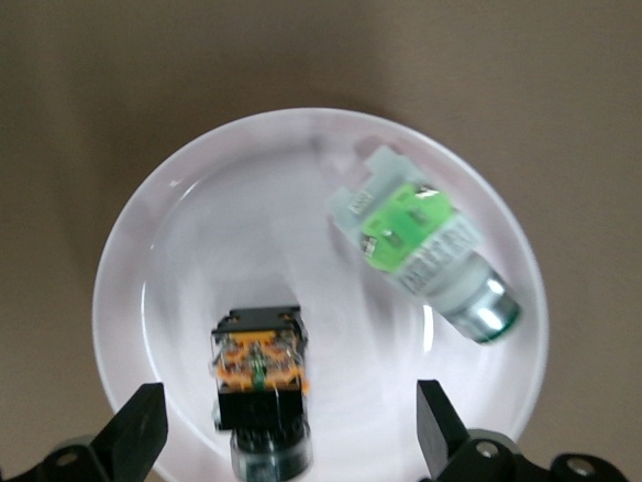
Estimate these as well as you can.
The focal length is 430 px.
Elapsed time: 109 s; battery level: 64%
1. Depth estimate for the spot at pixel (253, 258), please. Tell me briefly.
From the lens, the spot at pixel (253, 258) is about 18.3 cm away.
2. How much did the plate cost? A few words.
Can't tell from the photo.
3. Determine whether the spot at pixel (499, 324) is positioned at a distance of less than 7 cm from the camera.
no
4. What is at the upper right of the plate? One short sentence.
It is a push-button switch part with a bright green section and a shiny metal end.
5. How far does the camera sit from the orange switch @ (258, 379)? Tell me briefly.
From where the picture was taken, the orange switch @ (258, 379) is about 16.5 cm away.
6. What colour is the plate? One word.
White
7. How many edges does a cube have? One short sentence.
A cube has 12 edges.
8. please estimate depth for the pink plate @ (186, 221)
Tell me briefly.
From the viewpoint of this photo, the pink plate @ (186, 221) is 18.0 cm away.
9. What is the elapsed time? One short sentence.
The elapsed time is 109 s.
